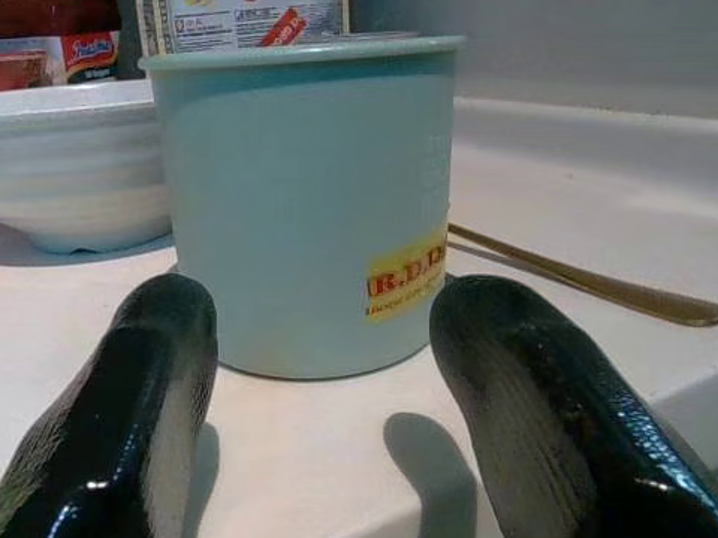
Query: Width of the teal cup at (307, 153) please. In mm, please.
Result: 75 mm
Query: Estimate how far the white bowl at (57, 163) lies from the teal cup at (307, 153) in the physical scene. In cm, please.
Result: 12.5 cm
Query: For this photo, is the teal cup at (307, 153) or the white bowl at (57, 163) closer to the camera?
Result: the teal cup
